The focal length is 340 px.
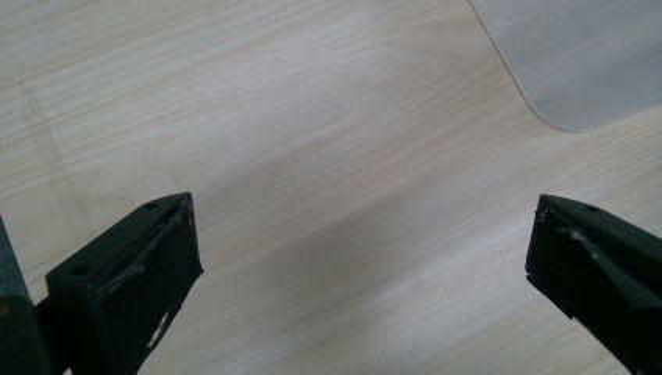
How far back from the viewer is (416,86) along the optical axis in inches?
7.14

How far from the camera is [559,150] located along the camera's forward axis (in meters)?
0.180

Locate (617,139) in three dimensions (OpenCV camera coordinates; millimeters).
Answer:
(155, -26, 182)

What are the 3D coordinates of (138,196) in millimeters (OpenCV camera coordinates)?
(-96, 4, 167)

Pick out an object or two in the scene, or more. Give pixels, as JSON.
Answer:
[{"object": "clear box", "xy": [576, 63]}]

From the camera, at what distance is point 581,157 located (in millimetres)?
180

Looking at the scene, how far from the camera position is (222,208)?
0.552ft

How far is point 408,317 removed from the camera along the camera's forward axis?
16.4 centimetres

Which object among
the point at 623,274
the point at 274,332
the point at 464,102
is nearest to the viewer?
the point at 623,274

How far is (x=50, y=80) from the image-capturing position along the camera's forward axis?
0.174 m

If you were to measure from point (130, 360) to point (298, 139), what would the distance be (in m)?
0.126

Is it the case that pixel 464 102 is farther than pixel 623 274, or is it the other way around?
pixel 464 102

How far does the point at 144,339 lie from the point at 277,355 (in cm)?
10.2

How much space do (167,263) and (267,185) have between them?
0.313 feet

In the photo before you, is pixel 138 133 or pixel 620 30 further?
pixel 620 30

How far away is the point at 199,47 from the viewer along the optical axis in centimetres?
18.0

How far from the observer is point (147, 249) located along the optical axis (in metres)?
0.070
